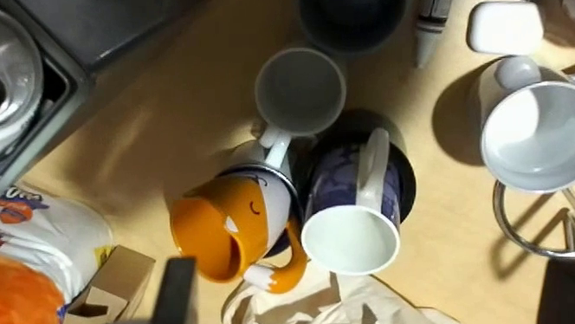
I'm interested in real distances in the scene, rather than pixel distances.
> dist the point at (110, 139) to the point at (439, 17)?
About 34.9 centimetres.
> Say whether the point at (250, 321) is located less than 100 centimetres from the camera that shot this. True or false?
True
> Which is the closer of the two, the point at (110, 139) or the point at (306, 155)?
The point at (306, 155) is closer to the camera.
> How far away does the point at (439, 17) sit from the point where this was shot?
Depth: 57.0 centimetres.
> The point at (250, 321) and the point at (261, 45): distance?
About 30.0 centimetres apart.
